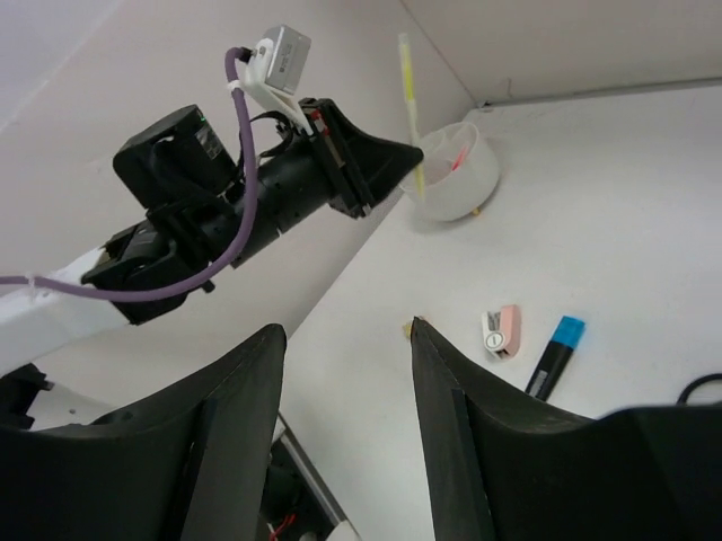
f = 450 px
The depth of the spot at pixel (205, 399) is 83 mm.
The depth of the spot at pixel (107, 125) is 679 mm.
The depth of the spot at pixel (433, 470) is 101 mm.
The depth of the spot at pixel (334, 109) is 356 mm.
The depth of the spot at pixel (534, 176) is 671 mm.
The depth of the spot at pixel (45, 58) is 636 mm.
